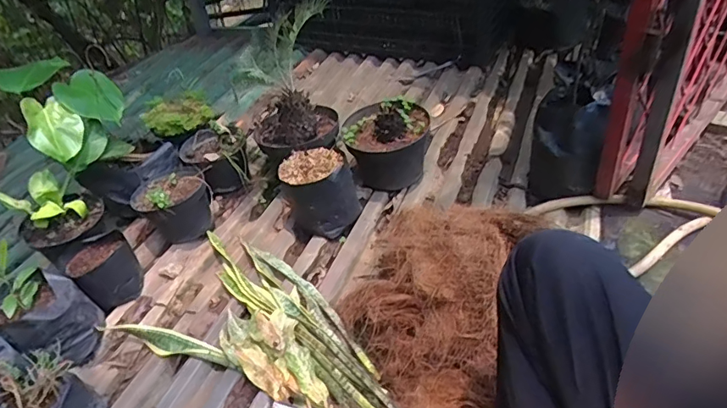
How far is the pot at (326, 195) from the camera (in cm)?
115.3
